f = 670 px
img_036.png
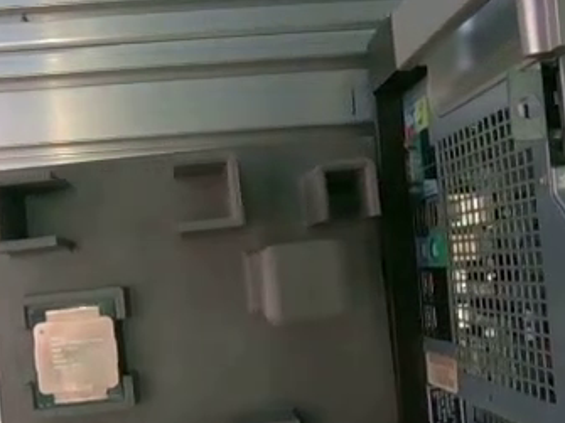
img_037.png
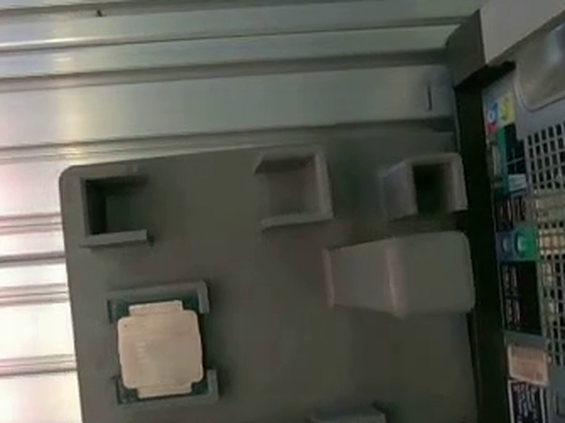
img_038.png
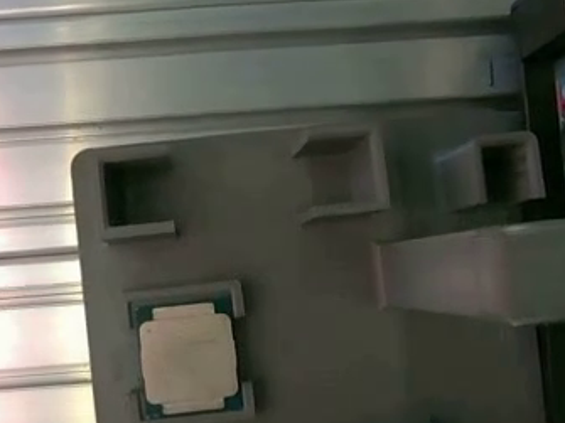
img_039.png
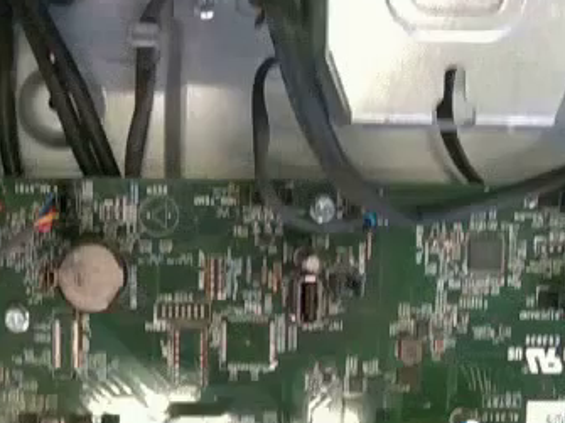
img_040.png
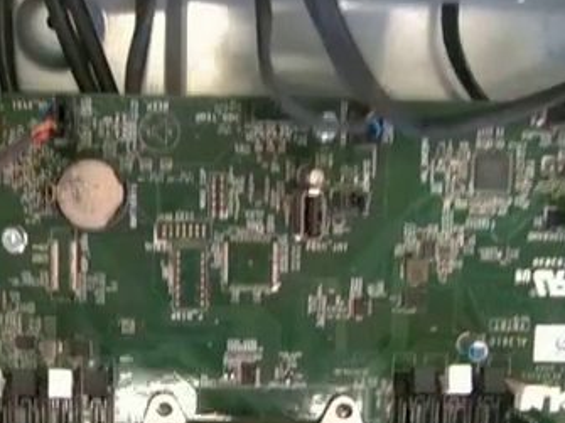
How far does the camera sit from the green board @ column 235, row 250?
Approximately 20.8 centimetres.
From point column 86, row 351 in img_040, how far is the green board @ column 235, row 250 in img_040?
Approximately 5.6 centimetres.
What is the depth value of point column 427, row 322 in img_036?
Approximately 36.4 centimetres.
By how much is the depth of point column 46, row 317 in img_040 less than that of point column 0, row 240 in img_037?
15.8 centimetres.
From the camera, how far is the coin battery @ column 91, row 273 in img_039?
Approximately 19.8 centimetres.
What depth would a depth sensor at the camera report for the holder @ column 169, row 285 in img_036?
Approximately 36.3 centimetres.
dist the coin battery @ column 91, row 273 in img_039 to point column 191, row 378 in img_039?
Approximately 4.6 centimetres.
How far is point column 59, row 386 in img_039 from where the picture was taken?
Approximately 20.3 centimetres.
